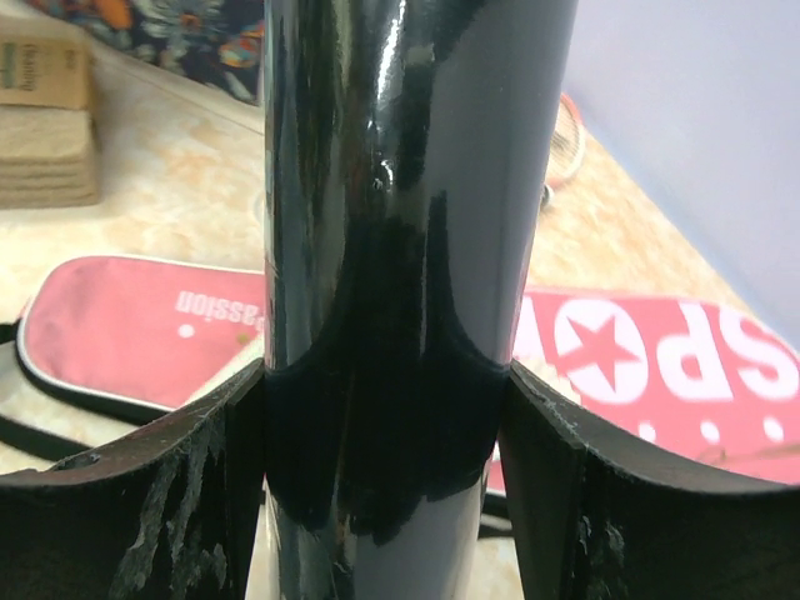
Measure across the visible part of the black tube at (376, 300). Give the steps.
Actual size ~ 5.5 cm
Endpoints: (270, 300), (518, 300)
Size in pixels = 518 - 270 = 248 px
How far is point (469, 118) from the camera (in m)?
0.09
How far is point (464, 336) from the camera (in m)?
0.10
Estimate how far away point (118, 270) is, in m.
0.34
